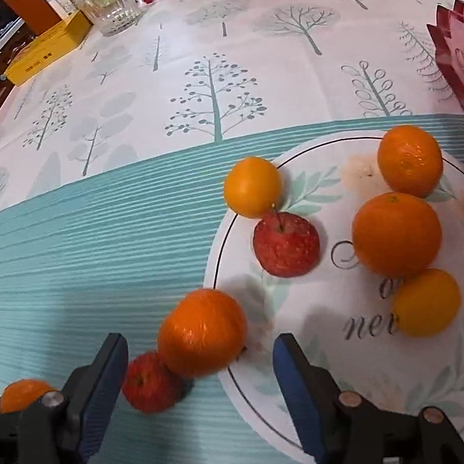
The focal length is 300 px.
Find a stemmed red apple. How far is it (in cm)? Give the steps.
Position in the image: (285, 242)
Edges: (253, 237), (321, 254)
Apparent size = √((321 − 253)² + (254 − 237)²) = 70 px
Physical size ≈ 3.6 cm
Depth = focal length × physical size ÷ apparent size = 300 × 3.6 ÷ 70 = 15.4 cm
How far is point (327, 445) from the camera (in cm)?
6.0
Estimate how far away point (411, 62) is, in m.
0.174
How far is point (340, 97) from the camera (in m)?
0.189
